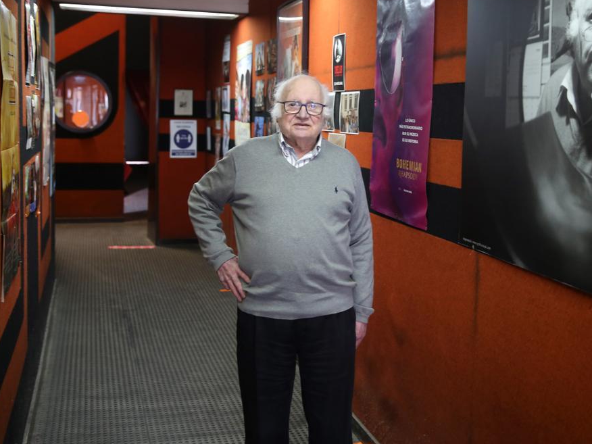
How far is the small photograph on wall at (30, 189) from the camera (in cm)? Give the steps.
Endpoints: (31, 159), (31, 215)
Real size ≈ 29.8 cm
Apparent size = 215 - 159 = 56 px
Focal length ≈ 790 px
Depth = focal length · real size / apparent size = 790 · 29.8 / 56 = 420.4 cm
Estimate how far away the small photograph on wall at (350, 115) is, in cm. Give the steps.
Endpoints: (349, 91), (348, 134)
Real size ≈ 21.2 cm
Apparent size = √((349 - 348)² + (134 - 91)²) = 43 px
Depth = focal length · real size / apparent size = 790 · 21.2 / 43 = 389.5 cm
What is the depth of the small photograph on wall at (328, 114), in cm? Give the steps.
Endpoints: (329, 91), (328, 131)
Real size ≈ 21.1 cm
Apparent size = √((329 - 328)² + (131 - 91)²) = 40 px
Depth = focal length · real size / apparent size = 790 · 21.1 / 40 = 416.7 cm
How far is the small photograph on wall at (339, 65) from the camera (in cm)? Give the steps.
Endpoints: (339, 34), (339, 91)
Real size ≈ 29.0 cm
Apparent size = 91 - 34 = 57 px
Depth = focal length · real size / apparent size = 790 · 29.0 / 57 = 401.9 cm
